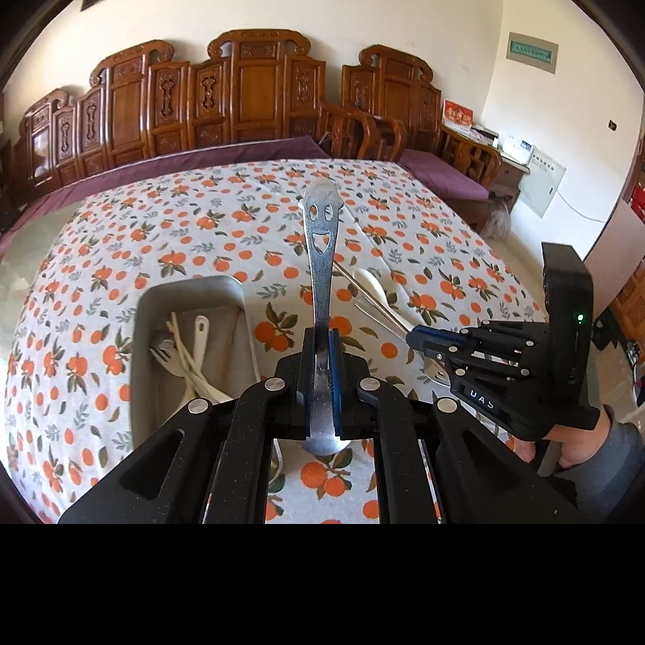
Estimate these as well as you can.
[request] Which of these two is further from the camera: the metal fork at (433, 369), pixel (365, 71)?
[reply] pixel (365, 71)
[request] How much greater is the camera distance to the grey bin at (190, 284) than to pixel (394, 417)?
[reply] 18.0cm
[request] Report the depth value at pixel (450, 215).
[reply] 53.0cm
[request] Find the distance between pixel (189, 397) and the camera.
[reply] 19.3cm
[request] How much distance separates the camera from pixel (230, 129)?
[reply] 101.4cm
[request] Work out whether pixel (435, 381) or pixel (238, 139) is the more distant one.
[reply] pixel (238, 139)
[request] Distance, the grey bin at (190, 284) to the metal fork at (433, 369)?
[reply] 29.2cm
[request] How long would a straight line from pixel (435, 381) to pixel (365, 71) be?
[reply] 147.5cm
